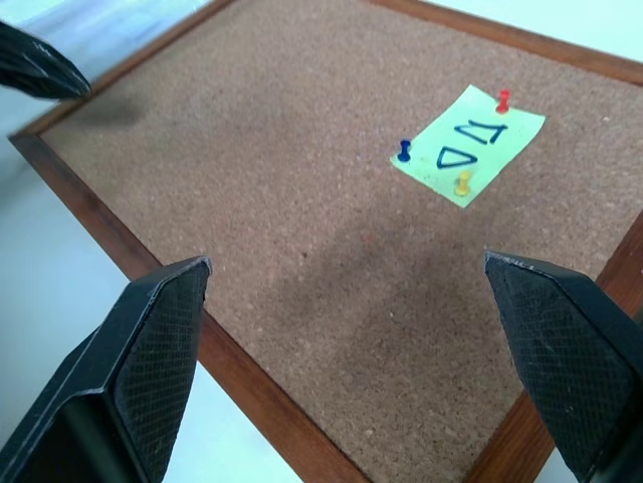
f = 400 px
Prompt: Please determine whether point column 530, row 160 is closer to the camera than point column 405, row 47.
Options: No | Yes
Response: Yes

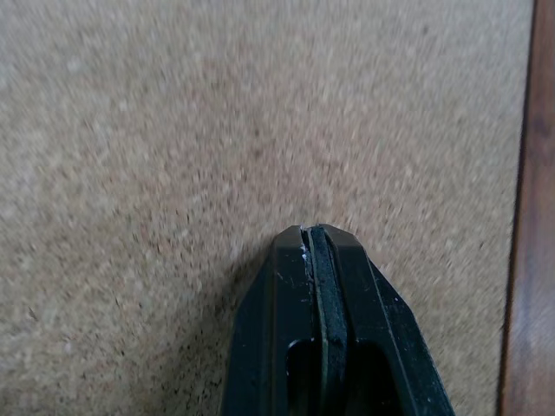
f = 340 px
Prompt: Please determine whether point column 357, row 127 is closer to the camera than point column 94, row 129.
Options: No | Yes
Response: No

